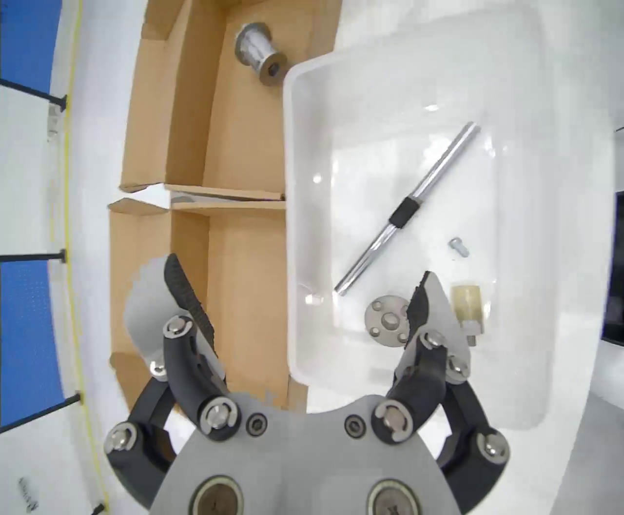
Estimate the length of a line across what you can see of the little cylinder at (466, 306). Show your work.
Actual span ≈ 6.1 cm
Opposite edges: (463, 285), (474, 345)
Span in the image = √((474 - 463)² + (345 - 285)²) = 61 px
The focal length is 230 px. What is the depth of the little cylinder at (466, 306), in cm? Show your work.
Depth = focal length · actual span / span in the image = 230 · 6.1 / 61 = 23.0 cm
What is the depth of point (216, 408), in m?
0.06
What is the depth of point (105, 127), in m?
1.67
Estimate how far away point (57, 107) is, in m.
1.98
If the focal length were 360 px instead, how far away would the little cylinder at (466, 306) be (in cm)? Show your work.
Depth = focal length · actual span / span in the image = 360 · 6.1 / 61 = 36.0 cm
